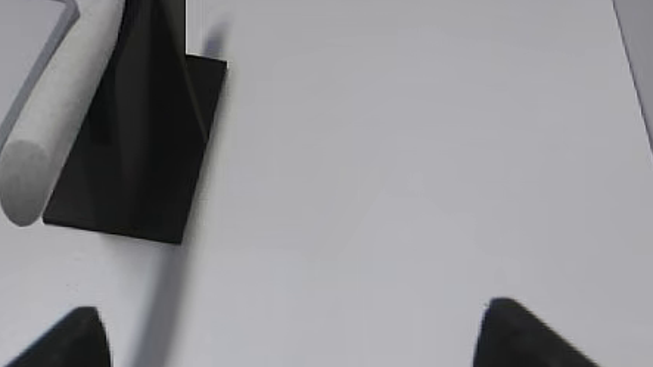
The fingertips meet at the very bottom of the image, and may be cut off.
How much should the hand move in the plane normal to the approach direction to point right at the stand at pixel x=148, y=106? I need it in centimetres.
The in-plane displacement from the gripper axis to the stand at pixel x=148, y=106 amounts to 7.8 centimetres to the left and 4.1 centimetres down.
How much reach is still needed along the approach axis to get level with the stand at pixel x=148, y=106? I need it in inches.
Along the tool axis, the stand at pixel x=148, y=106 sits beyond the tool tip by 11.5 inches.
